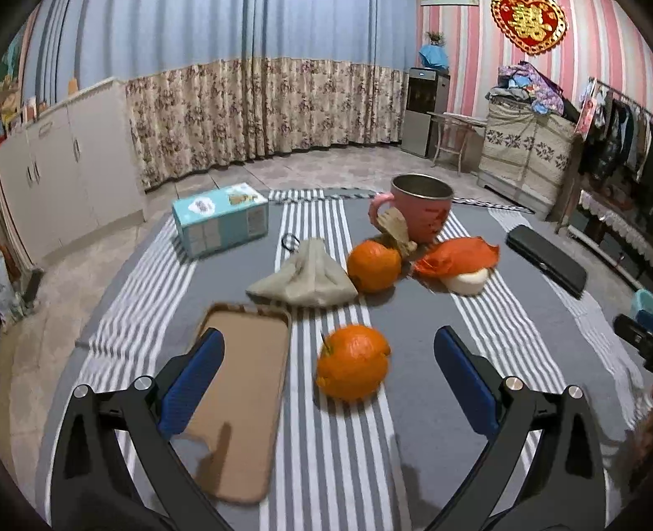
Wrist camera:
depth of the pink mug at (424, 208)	26 centimeters
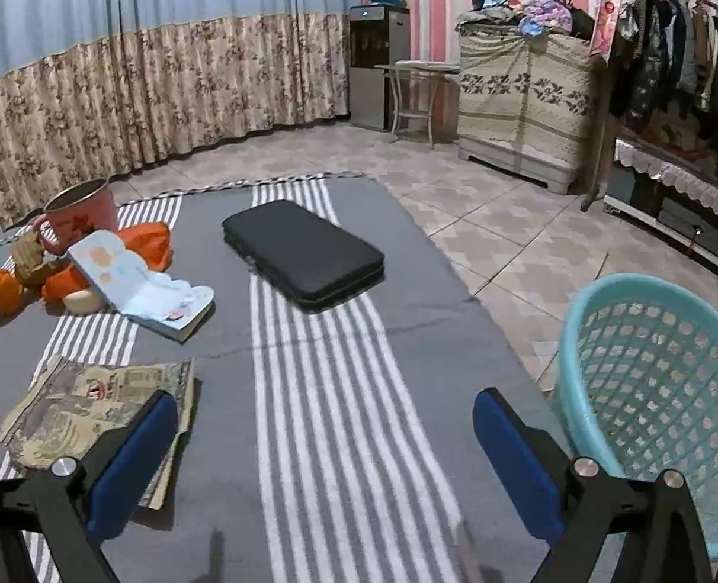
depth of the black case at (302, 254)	29 centimeters
